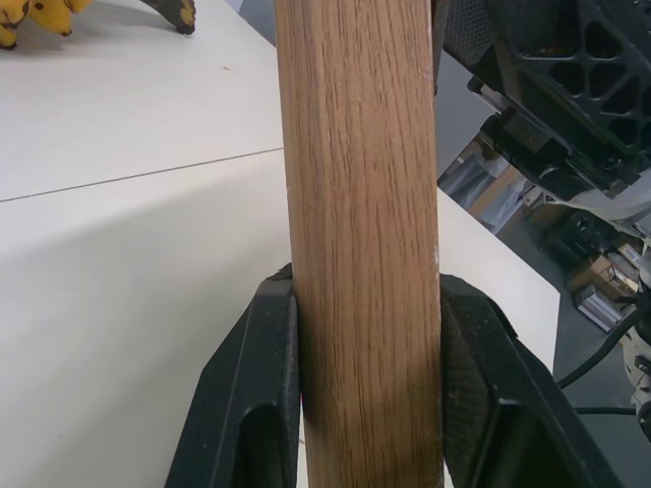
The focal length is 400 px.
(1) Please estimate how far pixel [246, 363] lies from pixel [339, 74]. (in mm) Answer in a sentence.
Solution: It comes to 55mm.
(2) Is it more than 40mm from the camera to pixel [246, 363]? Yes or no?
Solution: yes
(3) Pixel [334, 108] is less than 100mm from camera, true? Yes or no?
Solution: yes
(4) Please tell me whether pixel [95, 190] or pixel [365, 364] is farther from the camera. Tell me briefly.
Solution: Probably pixel [95, 190].
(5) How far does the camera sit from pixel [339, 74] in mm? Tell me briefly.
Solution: Around 76mm.
